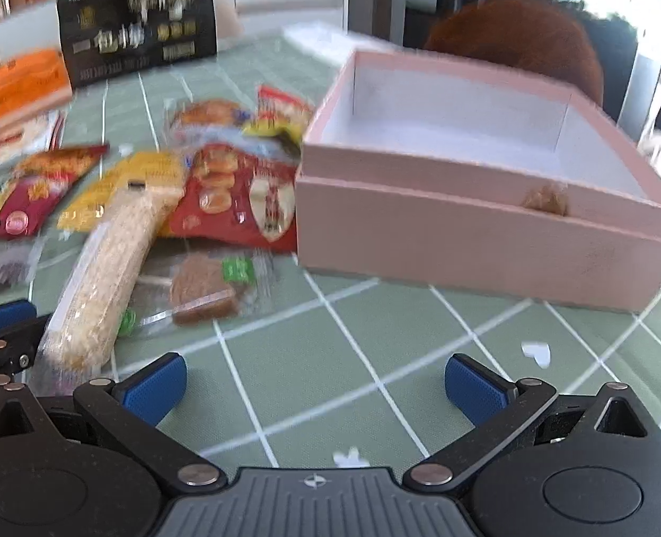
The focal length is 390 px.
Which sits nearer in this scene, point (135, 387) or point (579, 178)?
point (135, 387)

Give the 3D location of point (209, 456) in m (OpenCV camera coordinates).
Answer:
(-0.043, 0.068, 0.127)

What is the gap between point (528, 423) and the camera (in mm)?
69

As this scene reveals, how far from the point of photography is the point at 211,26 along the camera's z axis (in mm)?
489

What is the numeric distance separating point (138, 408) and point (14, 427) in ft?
0.119

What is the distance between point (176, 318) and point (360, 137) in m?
0.207

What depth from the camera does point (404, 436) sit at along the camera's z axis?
0.448 feet

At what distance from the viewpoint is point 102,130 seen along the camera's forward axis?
0.334m

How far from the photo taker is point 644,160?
0.179 meters

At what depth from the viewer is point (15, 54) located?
0.826m

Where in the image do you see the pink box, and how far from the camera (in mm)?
[468,236], 163 mm

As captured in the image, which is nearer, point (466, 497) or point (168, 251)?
point (466, 497)

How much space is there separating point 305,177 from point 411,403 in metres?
0.100

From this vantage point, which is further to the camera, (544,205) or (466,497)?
(544,205)

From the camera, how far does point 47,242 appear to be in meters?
0.209

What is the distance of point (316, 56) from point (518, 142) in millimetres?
336

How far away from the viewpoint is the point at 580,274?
0.539 ft

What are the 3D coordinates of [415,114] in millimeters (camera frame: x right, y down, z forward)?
(74, -132, 318)
